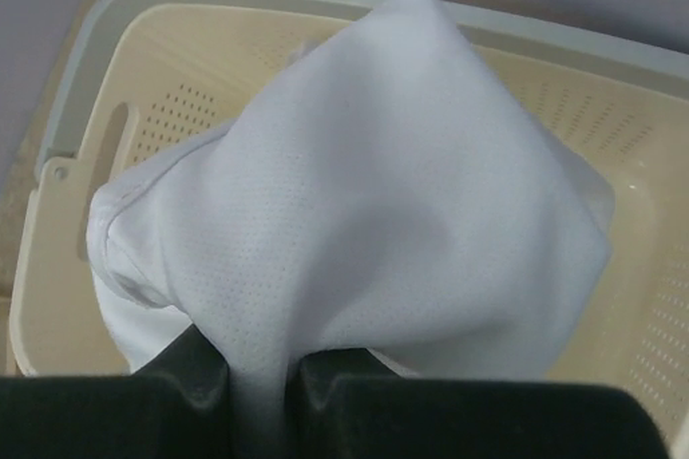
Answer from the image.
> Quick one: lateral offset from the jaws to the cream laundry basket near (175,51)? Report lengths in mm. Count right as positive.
-65
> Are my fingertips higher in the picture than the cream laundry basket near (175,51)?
no
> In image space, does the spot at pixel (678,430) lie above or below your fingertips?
below
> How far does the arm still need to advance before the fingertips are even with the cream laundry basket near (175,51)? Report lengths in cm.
24
